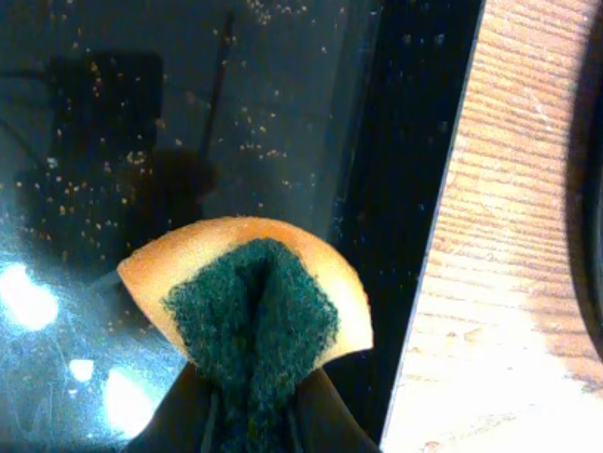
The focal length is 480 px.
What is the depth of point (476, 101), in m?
0.174
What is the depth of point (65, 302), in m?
0.144
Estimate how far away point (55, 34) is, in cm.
13.0
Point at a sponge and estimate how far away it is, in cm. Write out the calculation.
Pixel: (249, 290)
Opposite edges: (193, 361), (351, 268)
Span in pixels = √((351 − 193)² + (361 − 268)²) = 183 px
Actual span ≈ 3.3 cm
Distance from the camera = focal length × actual span ÷ span in pixels = 480 × 3.3 ÷ 183 = 8.7 cm
